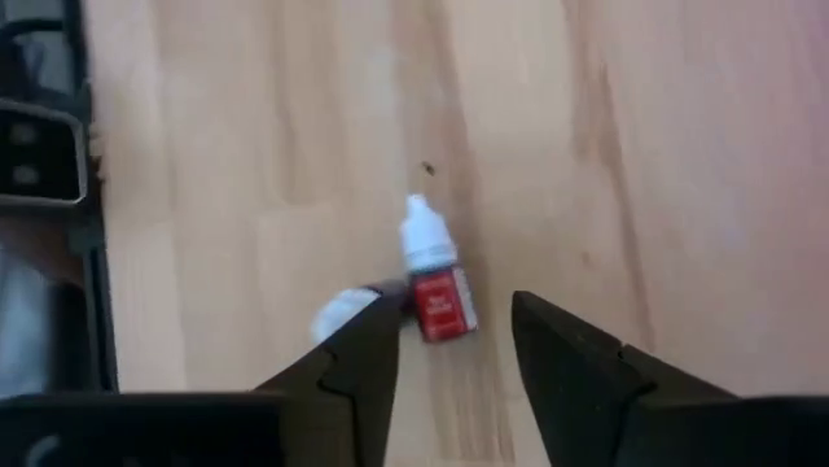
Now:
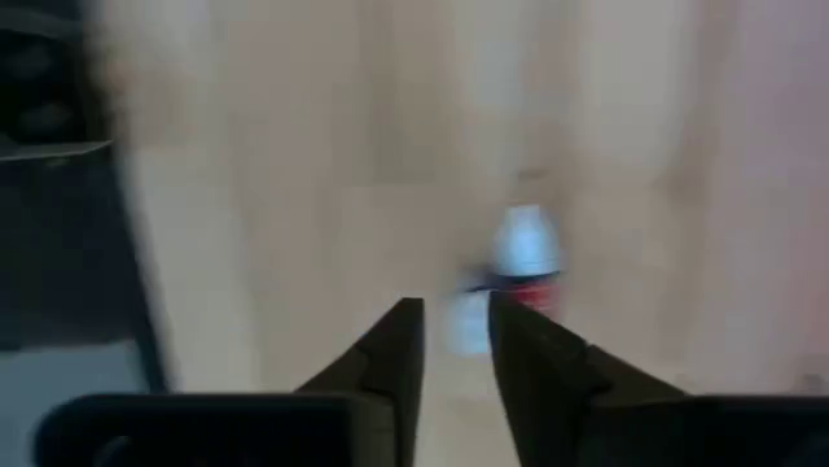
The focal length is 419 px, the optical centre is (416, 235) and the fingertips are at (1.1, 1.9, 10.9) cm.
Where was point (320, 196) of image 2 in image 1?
[243, 230]
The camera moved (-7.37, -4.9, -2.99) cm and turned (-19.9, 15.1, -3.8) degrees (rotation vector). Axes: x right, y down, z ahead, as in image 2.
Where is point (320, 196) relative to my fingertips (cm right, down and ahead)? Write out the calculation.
Same point in image 1: (243, 230)
Lens distortion: small
With the camera's turn undone = (243, 230) rotated by (19.9, -15.1, 3.8) degrees = (77, 43)
Parallax in x = 77 - 320 = -243 px
Pixels from centre = 77 - 416 = -339 px
Depth = (focal length * move right - pixels from centre * move ahead) / parallax = (419 * (-7.37) - (-339) * (-2.99)) / (-243) = (-3088.03 - 1013.61) / (-243) = -4101.64 / (-243) = 16.9 cm
Right of the camera = (x - centre x) * depth / focal length = (320 - 416) * 16.9 / 419 = -3.9 cm
Down from the camera = (y - centre y) * depth / focal length = (196 - 235) * 16.9 / 419 = -1.6 cm
From the fingertips = (right, down, depth) - fingertips = (-3.9, -1.6, 16.9) - (1.1, 1.9, 10.9) = (-5.0, -3.5, 6.0) cm
Is that point where the fingertips would close? no
